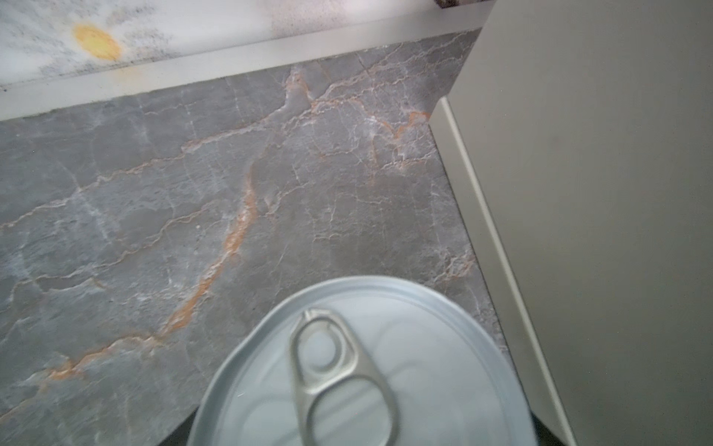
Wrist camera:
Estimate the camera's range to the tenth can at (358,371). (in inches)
Roughly 2.2 in.
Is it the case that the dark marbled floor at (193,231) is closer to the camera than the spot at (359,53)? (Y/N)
Y.
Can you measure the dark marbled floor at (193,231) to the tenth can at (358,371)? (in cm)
Roughly 10.7 cm.
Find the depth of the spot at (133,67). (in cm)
Roughly 15.2 cm.
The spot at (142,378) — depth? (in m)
Roughly 0.107 m.
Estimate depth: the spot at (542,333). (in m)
Roughly 0.097 m.
